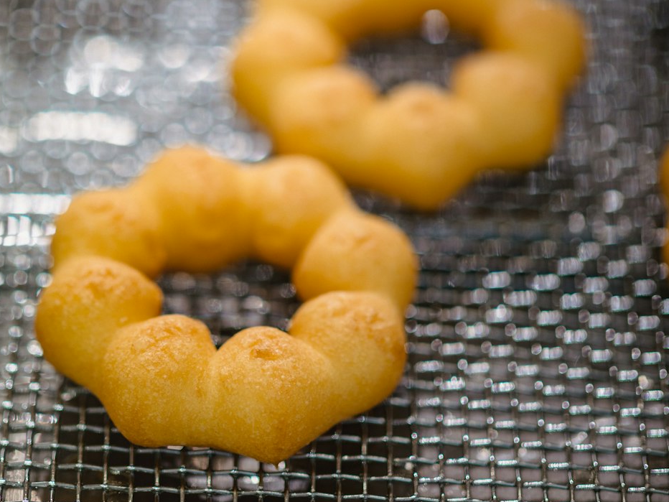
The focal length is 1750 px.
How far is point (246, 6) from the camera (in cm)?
48.9
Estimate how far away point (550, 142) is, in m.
0.448
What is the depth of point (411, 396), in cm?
40.5
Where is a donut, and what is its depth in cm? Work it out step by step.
Position in the image: (182, 349)
Opposite edges: (43, 293), (402, 314)
Size in the image = √((402 - 43)² + (314 - 293)²) = 360 px
Actual size ≈ 8.2 cm
Distance from the camera = focal length × actual size / size in the image = 1750 × 8.2 / 360 = 39.9 cm
